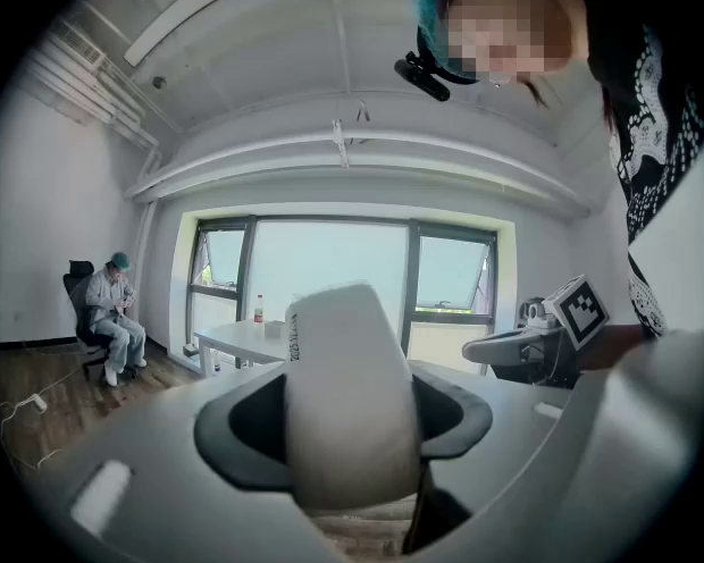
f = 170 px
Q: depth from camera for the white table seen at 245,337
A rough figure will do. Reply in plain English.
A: The camera sees the white table seen at 245,337 at a depth of 0.8 m.
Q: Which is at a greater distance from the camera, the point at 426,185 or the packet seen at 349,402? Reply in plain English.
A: Of the point at 426,185 and the packet seen at 349,402, the camera is farther from the point at 426,185.
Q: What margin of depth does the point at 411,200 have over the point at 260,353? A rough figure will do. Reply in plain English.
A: The extra depth of the point at 411,200 over the point at 260,353 is 0.6 m.
